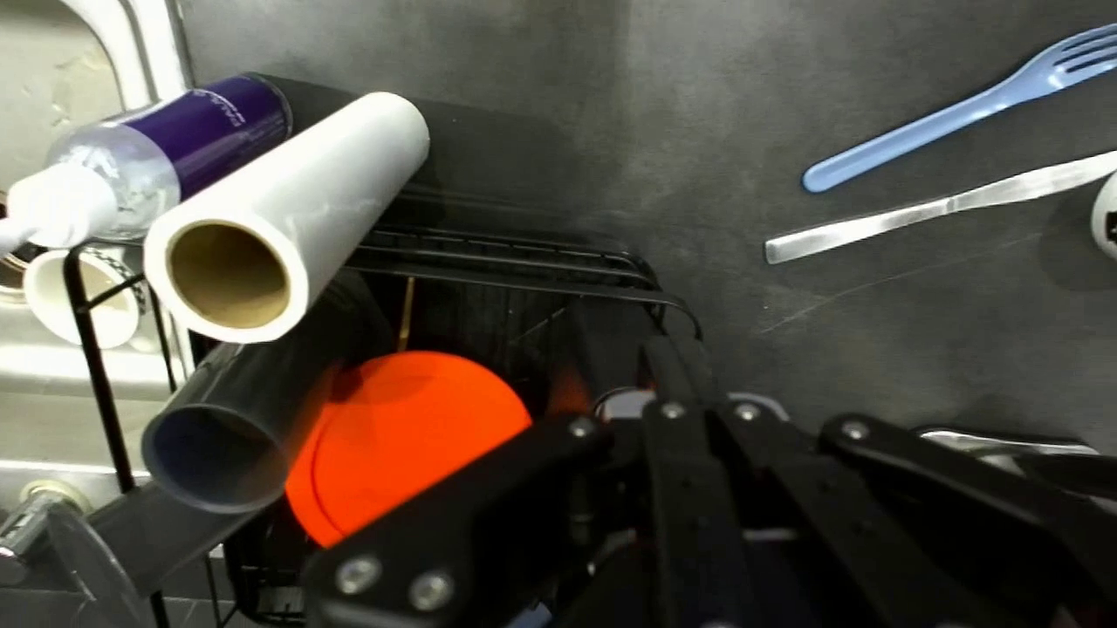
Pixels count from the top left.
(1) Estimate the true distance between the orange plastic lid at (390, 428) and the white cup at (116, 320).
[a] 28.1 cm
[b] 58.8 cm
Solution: a
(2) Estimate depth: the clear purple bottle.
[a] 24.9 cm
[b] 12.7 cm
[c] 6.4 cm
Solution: a
